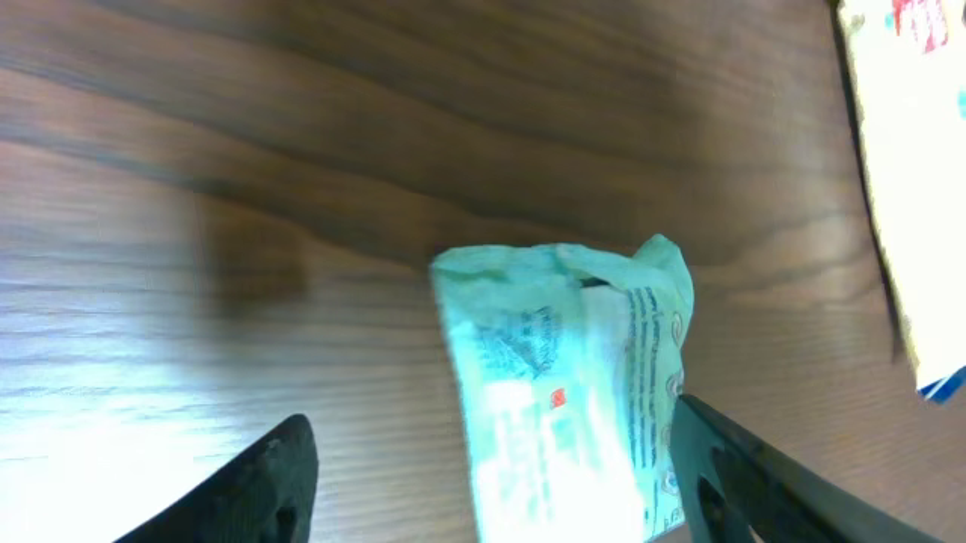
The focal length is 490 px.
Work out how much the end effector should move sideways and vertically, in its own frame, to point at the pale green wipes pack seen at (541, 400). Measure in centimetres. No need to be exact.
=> right: 2cm / down: 2cm
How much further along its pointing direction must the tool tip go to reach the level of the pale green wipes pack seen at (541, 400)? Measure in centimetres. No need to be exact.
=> 4cm
